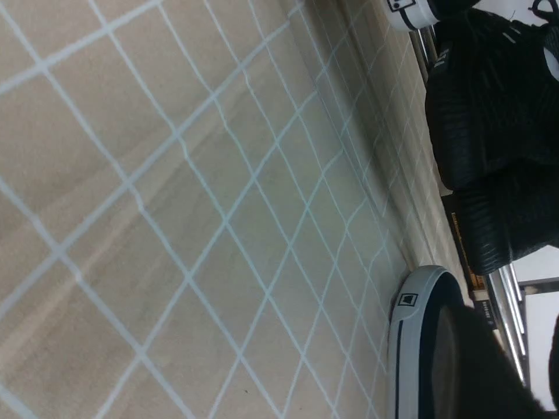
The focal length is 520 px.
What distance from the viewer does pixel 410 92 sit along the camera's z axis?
2.106ft

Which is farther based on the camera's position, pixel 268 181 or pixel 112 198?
pixel 268 181

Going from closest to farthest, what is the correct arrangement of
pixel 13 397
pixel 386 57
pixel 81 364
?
pixel 13 397 → pixel 81 364 → pixel 386 57

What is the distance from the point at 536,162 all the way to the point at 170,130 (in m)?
0.27

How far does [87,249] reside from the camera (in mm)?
176

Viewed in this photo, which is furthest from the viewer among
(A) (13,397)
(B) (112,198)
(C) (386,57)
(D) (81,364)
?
(C) (386,57)

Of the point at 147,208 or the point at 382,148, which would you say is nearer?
the point at 147,208

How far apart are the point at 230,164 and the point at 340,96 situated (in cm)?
18.5

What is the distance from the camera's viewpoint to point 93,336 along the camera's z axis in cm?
17.1

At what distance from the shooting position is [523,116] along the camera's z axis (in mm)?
357

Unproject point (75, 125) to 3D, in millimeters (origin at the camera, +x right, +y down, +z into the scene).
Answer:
(-68, -28, 181)

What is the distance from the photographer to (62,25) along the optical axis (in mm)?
186

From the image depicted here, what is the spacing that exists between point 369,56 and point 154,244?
1.224 feet

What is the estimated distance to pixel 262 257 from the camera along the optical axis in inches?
10.62

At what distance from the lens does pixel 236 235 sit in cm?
25.2

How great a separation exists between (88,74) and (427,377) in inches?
12.80

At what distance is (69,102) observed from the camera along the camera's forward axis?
0.594 ft

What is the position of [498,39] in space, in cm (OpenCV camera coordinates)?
(16.5, -12.9, 39.0)

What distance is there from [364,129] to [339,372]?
0.22 meters

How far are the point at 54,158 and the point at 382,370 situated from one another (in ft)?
1.00

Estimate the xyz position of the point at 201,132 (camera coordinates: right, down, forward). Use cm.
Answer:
(-3.5, -3.5, 24.3)

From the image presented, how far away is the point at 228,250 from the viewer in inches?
9.61

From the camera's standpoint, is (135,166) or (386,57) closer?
(135,166)
